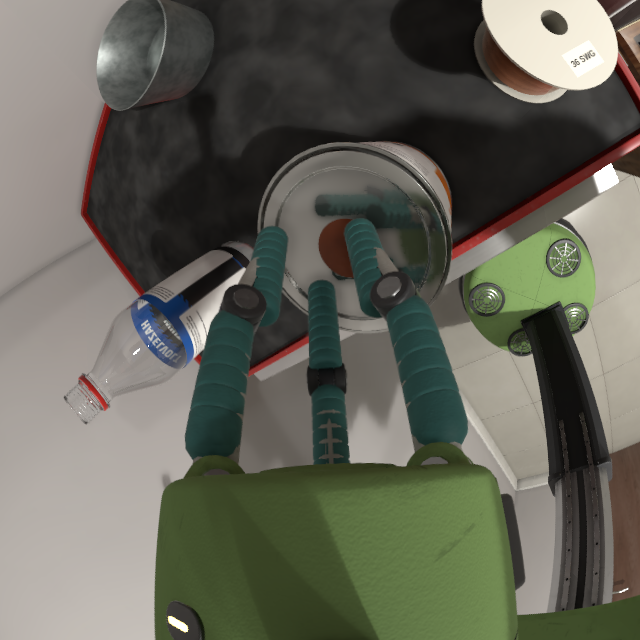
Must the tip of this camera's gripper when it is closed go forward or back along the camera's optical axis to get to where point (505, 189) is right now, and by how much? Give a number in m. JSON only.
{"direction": "forward", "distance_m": 0.060}

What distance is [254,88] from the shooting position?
216 millimetres

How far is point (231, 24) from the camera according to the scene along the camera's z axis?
0.178 metres

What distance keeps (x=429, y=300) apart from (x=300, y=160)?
0.316 feet

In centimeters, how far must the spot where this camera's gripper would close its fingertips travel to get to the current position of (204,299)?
15.9

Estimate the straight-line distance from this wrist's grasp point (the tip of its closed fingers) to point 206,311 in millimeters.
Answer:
158

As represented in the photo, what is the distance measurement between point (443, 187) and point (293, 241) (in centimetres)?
10.1

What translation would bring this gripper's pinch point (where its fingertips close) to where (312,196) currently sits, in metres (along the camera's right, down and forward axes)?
(-0.003, -0.039, 0.011)

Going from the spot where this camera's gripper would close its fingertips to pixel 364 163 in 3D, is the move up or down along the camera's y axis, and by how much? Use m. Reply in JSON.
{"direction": "up", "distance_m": 0.047}

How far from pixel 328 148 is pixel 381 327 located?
0.324ft

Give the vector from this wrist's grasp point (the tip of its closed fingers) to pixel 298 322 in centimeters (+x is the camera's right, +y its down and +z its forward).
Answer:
(-2.5, 2.5, 23.0)

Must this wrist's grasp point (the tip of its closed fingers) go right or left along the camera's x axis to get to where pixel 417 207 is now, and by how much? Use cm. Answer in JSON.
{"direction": "right", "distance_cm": 4.4}

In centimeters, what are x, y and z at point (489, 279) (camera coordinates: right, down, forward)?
(58.2, -13.9, 90.3)

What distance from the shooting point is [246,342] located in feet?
0.267

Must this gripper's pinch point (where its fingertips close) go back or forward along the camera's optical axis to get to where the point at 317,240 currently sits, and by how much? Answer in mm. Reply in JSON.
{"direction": "forward", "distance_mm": 24}

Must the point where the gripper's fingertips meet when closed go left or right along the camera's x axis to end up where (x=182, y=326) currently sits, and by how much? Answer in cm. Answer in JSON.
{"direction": "left", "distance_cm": 11.2}

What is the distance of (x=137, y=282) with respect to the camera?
46.9 cm

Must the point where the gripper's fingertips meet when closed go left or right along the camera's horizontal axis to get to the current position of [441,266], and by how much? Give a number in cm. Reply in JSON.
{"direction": "right", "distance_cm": 5.8}

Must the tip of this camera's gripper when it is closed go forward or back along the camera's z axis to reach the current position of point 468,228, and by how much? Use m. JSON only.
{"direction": "forward", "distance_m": 0.092}

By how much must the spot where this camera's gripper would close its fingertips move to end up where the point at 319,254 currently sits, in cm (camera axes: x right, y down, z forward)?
(0.0, -1.3, 2.8)
